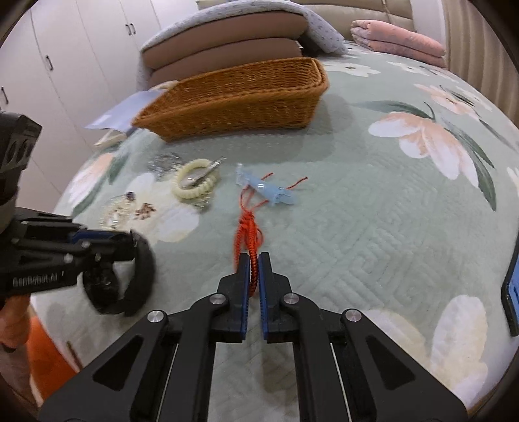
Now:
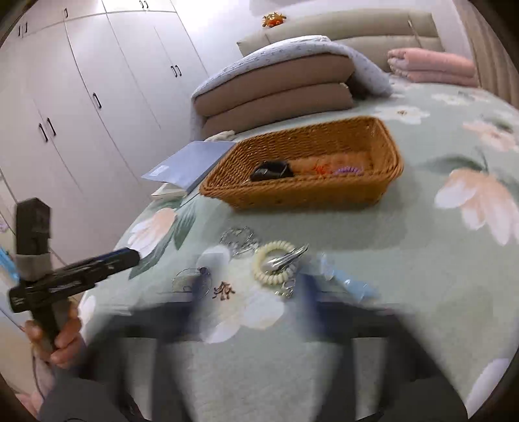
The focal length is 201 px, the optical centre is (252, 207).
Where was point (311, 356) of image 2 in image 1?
[224, 267]
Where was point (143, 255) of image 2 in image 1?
[80, 199]
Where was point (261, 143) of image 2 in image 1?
[197, 83]
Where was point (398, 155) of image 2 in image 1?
[324, 79]
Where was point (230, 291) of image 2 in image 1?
[151, 210]
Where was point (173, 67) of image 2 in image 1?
[127, 25]
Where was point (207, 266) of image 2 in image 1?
[133, 191]
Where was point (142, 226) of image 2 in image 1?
[83, 174]
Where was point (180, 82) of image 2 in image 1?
[133, 41]
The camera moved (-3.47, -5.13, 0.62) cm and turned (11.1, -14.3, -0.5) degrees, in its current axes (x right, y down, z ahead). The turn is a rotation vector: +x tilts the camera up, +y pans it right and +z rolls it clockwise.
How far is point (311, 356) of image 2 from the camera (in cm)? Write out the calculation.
Match in image 1: (224, 267)
Lens distortion: too large to triangulate
Estimated depth ≈ 12.5 cm
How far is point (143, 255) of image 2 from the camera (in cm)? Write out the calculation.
Match in image 1: (80, 199)
Lens distortion: too large to triangulate
Estimated depth ≈ 33.8 cm
